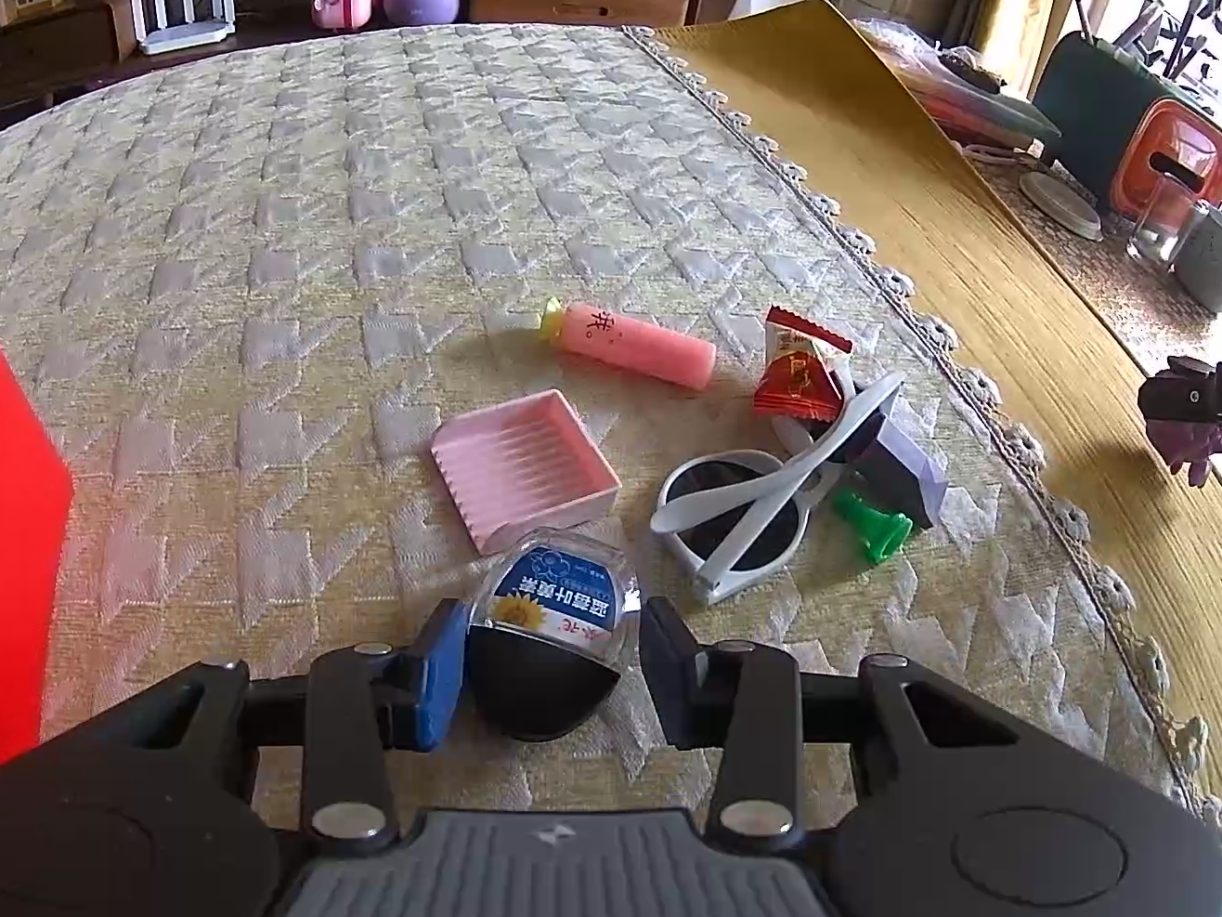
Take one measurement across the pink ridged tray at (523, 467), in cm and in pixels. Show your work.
True size ≈ 4.5 cm
Opposite edges: (449, 493), (595, 443)
Apparent size = sqrt((595 - 449)^2 + (493 - 443)^2) = 154 px
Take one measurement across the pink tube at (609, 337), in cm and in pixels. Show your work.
True size ≈ 6.0 cm
Opposite edges: (542, 319), (714, 367)
Apparent size = sqrt((714 - 542)^2 + (367 - 319)^2) = 179 px
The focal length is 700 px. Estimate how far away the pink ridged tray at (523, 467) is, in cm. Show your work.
Distance = focal length * true size / apparent size = 700 * 4.5 / 154 = 20.5 cm
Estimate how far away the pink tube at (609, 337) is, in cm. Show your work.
Distance = focal length * true size / apparent size = 700 * 6.0 / 179 = 23.5 cm
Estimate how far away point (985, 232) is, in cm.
36.6
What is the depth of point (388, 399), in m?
0.22
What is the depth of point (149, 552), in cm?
17.3
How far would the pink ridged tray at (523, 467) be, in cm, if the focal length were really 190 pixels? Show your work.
Distance = focal length * true size / apparent size = 190 * 4.5 / 154 = 5.6 cm
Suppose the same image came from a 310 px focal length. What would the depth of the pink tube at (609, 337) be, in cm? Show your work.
Distance = focal length * true size / apparent size = 310 * 6.0 / 179 = 10.4 cm
